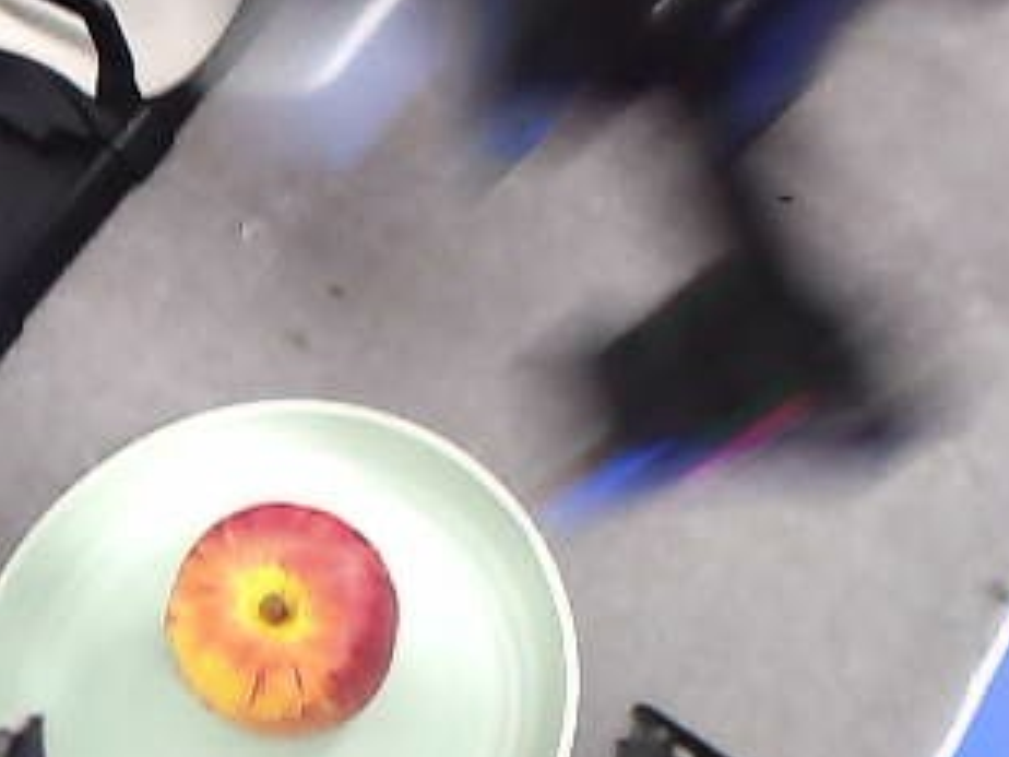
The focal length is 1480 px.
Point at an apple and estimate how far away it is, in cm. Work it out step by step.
Location: (286, 604)
Edge pixels: (174, 583), (392, 655)
Apparent size = sqrt((392 - 174)^2 + (655 - 583)^2) = 230 px
Real size ≈ 7.1 cm
Distance = focal length * real size / apparent size = 1480 * 7.1 / 230 = 45.7 cm
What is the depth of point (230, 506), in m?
0.517
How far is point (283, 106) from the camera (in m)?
0.603
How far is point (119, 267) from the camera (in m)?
0.584
